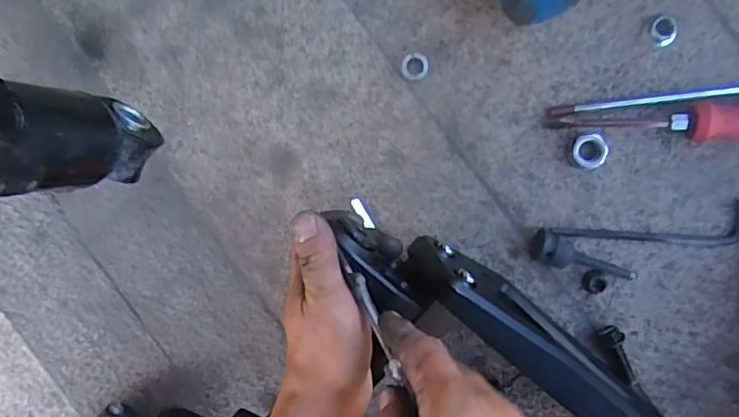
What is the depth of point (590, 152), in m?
0.42
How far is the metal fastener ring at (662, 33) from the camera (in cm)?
42.2
